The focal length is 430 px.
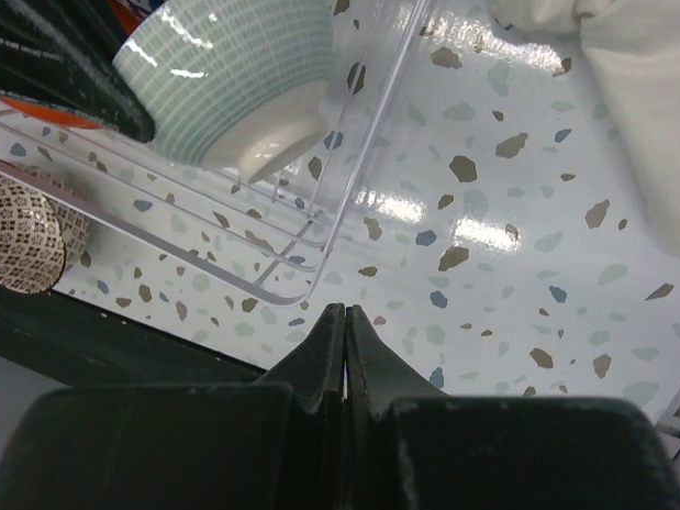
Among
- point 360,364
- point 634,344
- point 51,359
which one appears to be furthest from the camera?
point 51,359

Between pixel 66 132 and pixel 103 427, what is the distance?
0.432 m

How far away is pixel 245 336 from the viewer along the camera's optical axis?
1.328 feet

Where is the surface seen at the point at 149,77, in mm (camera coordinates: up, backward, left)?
(64, -158, 69)

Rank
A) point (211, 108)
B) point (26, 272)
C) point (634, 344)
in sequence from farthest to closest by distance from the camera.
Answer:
point (26, 272) > point (634, 344) > point (211, 108)

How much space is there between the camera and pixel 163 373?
0.443 metres

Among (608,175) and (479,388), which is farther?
(479,388)

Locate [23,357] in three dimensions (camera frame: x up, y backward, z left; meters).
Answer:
(-0.118, -0.495, 0.362)

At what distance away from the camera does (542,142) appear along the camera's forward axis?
284mm

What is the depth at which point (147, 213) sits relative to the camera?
1.274ft

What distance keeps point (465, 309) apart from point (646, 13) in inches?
8.40

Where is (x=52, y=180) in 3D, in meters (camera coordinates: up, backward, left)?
(0.060, -0.354, 0.235)

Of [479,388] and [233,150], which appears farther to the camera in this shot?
[479,388]

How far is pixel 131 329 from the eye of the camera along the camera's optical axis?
438 millimetres

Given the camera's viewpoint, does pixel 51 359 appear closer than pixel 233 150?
No

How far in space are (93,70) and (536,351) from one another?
0.332m

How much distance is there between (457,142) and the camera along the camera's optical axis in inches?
11.74

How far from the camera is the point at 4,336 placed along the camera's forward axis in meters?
0.492

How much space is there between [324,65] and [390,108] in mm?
124

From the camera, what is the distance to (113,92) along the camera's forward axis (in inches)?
6.35

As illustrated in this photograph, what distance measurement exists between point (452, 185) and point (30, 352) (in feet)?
1.618

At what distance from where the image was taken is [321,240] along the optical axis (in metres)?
0.352

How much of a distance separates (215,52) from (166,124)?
0.115 ft
